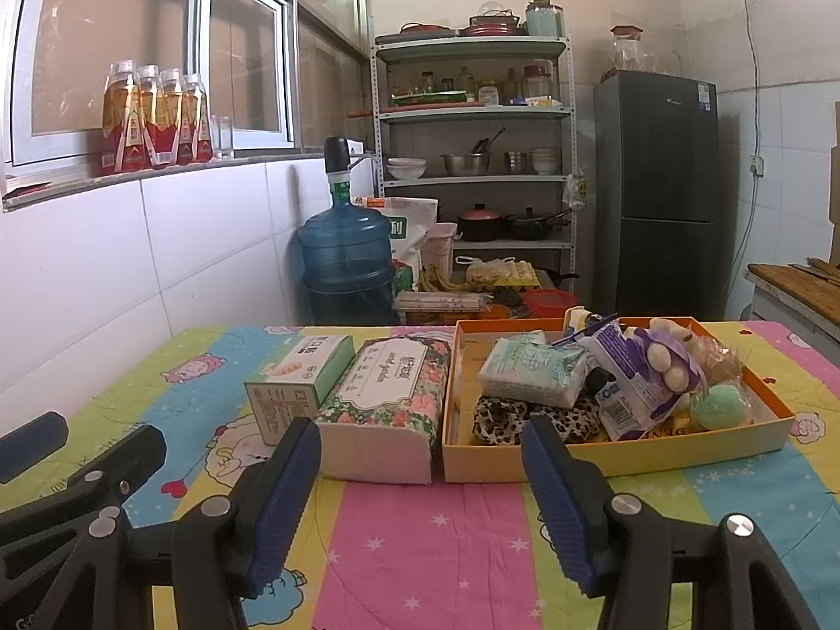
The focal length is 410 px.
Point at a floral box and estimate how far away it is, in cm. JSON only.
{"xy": [378, 421], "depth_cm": 26.3}
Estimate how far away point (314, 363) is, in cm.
32.0
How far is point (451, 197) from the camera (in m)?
2.270
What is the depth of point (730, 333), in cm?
45.3
